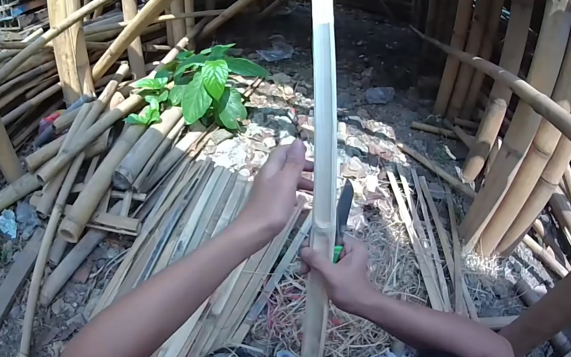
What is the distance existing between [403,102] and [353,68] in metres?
0.52

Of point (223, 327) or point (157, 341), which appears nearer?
point (157, 341)

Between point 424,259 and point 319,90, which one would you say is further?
point 424,259

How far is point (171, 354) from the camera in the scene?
0.58 meters

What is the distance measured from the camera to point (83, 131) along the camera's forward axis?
3.063 ft

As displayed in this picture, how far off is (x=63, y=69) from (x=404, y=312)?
1.53 meters

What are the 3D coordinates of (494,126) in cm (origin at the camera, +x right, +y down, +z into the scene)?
(89.1, -20.2, 103.9)

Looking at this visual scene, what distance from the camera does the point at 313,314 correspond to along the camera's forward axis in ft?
1.26

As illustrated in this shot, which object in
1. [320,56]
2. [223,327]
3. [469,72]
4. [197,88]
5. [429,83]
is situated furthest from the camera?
[429,83]

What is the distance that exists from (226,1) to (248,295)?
2.25 m

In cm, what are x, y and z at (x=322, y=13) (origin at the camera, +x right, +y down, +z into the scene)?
(5.2, -22.4, 36.6)

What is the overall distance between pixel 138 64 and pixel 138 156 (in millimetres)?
914

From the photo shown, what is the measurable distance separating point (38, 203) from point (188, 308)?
0.86 m

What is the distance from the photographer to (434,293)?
722mm

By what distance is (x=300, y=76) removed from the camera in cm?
178.8

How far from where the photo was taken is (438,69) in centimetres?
168.3

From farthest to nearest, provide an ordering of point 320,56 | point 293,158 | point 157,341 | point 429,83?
point 429,83 > point 320,56 > point 293,158 > point 157,341

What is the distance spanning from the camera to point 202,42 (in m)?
1.82

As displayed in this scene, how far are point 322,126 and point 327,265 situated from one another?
0.567ft

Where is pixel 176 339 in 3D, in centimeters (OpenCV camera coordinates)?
(-25.1, 38.6, 60.5)

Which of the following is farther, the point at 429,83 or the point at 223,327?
the point at 429,83

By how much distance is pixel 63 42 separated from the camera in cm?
96.4

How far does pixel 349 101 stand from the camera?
1607 millimetres
